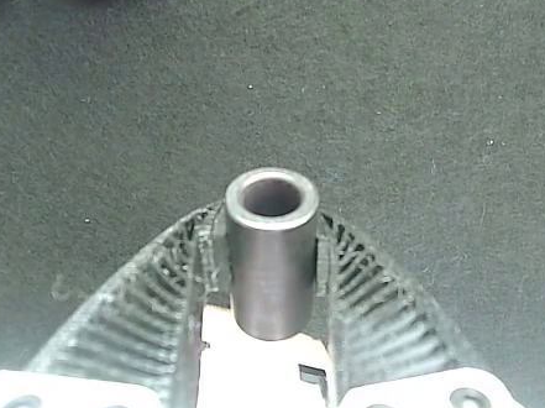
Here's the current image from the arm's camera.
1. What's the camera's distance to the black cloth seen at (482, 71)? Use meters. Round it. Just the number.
0.25
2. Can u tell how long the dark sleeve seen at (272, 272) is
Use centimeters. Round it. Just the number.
4
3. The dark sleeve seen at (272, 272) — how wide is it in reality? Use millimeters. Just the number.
19
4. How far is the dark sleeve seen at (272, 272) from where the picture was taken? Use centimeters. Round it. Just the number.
12
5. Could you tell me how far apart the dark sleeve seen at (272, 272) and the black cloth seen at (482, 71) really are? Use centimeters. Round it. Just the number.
17
